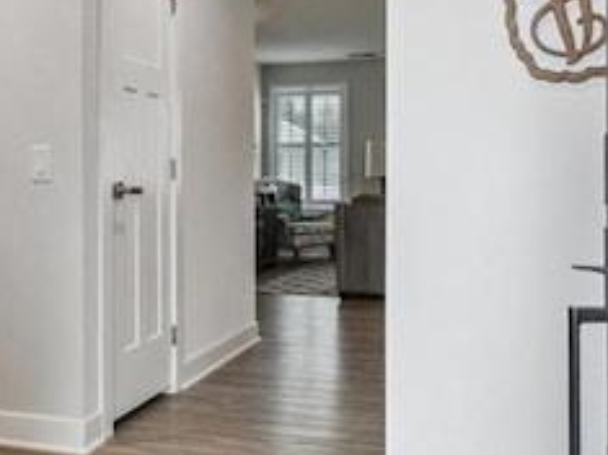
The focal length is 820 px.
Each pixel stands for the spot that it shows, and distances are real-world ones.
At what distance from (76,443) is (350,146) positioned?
359 inches

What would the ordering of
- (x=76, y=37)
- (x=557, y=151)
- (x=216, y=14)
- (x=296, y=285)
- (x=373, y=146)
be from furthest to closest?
(x=373, y=146), (x=296, y=285), (x=216, y=14), (x=76, y=37), (x=557, y=151)

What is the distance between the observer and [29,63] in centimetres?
311

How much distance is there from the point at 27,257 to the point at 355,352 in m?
2.35

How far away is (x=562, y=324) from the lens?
1724 millimetres

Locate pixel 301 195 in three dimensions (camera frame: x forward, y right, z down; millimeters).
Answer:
(11812, -69, -484)

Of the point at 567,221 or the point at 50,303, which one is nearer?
the point at 567,221

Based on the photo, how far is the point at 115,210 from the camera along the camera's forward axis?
3433 mm

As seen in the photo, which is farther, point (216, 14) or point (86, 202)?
point (216, 14)

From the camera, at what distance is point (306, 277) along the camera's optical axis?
838 cm

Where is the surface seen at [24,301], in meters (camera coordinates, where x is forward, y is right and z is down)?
(3.17, -1.11, 0.29)

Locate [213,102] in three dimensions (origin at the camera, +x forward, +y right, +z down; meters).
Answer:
(4.62, -0.53, -0.72)

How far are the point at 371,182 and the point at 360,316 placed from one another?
511 cm

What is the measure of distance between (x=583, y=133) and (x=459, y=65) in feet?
0.93

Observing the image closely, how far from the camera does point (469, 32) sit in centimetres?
173

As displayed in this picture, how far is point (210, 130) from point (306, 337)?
5.25ft

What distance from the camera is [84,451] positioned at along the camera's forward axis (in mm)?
3110

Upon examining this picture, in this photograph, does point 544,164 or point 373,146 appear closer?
point 544,164

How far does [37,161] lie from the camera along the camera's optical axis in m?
3.13

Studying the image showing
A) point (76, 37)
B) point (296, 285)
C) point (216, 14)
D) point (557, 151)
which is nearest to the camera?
point (557, 151)

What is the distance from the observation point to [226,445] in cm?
325

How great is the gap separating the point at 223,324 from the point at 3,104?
2.03 metres

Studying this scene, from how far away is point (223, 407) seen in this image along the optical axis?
12.4 ft
